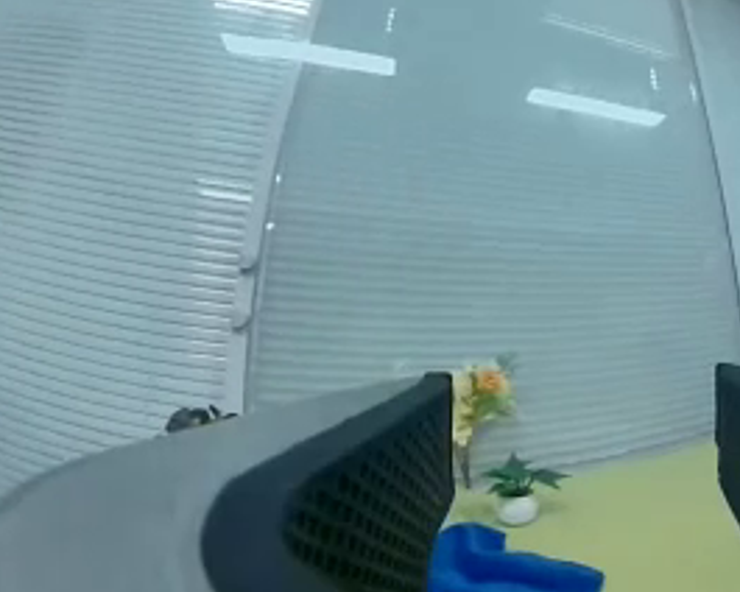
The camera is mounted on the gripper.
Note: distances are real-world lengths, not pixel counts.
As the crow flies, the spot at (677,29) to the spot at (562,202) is 0.784m.
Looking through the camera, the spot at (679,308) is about 0.793m away.
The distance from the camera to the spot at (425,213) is 0.828m.
